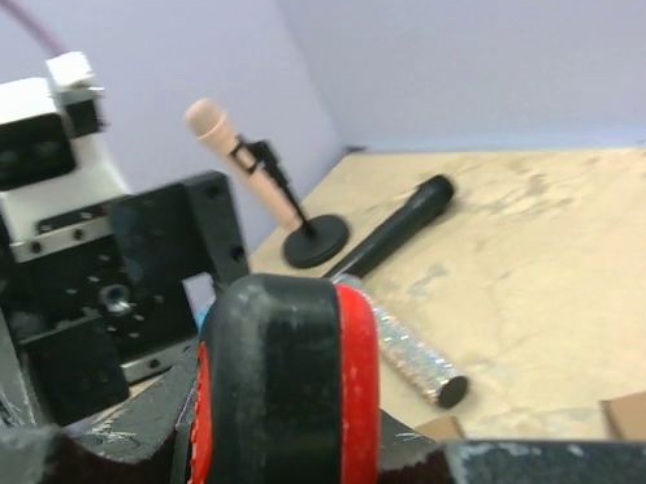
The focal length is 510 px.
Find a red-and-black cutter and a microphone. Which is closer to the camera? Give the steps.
Red-and-black cutter: pixel (284, 436), depth ≈ 6.0 cm
Microphone: pixel (316, 238), depth ≈ 79.0 cm
Depths: 6.0 < 79.0
Closer to the camera: red-and-black cutter
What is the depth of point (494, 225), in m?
0.633
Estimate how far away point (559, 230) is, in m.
0.574
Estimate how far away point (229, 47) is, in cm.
83.8
